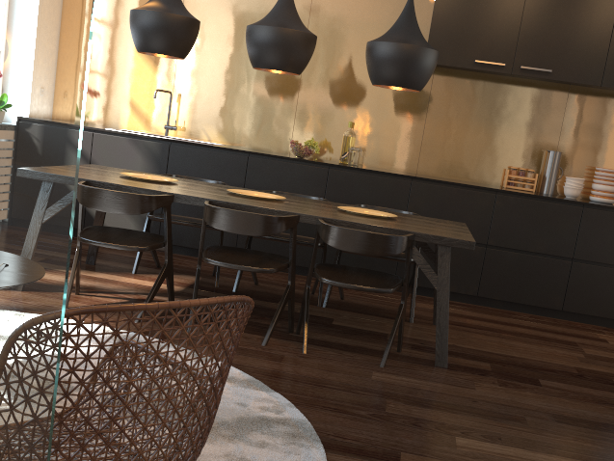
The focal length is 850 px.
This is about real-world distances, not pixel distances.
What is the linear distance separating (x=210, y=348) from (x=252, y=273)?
393cm

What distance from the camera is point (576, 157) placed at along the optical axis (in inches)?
273

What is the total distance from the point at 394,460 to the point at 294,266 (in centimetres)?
169

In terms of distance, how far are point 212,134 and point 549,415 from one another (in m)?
4.27

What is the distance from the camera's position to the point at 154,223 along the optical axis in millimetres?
6737

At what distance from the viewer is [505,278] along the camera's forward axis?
21.0ft

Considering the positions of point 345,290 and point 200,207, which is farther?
point 200,207

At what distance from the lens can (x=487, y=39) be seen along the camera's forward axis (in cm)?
649

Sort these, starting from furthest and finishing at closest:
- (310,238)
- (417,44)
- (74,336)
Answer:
(310,238) > (417,44) > (74,336)

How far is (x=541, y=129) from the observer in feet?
22.8

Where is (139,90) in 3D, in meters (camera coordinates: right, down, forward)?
(-1.44, -1.20, 7.37)

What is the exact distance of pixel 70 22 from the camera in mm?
904

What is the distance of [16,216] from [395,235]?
3330 millimetres

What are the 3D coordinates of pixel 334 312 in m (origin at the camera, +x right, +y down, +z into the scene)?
(0.18, 0.53, 5.42)

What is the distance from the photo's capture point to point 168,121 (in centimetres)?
722

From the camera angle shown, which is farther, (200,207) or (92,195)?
(200,207)

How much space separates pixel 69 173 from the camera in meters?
0.92

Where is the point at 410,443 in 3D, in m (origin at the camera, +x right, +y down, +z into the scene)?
(0.39, 0.81, 3.22)

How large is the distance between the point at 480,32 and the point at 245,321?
16.3ft

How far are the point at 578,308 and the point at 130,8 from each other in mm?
4388

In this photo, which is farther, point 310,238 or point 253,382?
point 310,238

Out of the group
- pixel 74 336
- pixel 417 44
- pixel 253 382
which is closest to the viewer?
pixel 74 336

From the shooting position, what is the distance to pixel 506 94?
697 cm
